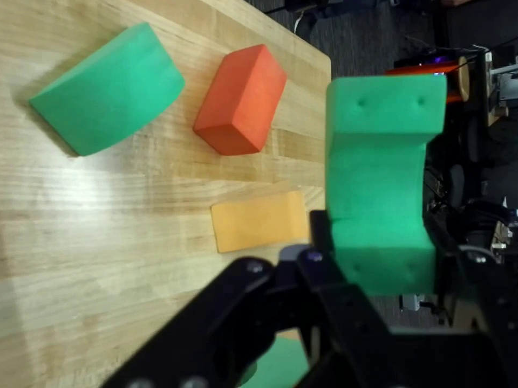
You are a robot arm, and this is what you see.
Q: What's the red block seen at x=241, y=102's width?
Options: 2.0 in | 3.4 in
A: 2.0 in
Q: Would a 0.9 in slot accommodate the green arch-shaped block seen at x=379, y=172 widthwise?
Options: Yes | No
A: No
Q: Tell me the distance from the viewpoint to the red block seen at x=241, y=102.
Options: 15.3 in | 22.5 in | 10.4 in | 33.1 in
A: 10.4 in
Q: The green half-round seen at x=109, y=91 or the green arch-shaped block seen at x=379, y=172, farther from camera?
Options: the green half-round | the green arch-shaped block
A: the green half-round
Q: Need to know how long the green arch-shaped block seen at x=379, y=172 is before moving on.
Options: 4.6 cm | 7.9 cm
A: 7.9 cm
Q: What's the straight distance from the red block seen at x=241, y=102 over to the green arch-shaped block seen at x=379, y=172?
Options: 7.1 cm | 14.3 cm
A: 14.3 cm
